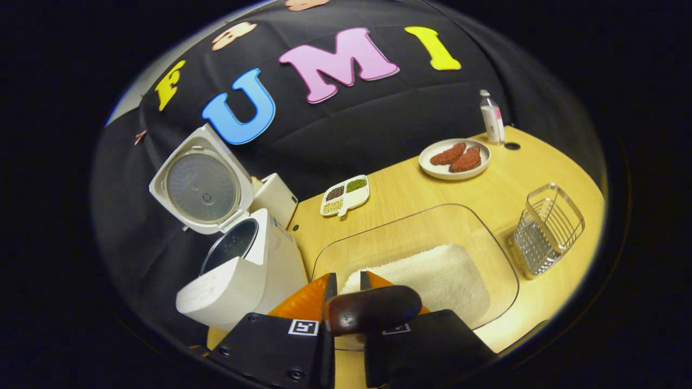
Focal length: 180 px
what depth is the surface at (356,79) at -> 470 mm
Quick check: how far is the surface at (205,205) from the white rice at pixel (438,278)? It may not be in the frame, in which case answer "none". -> 514 mm
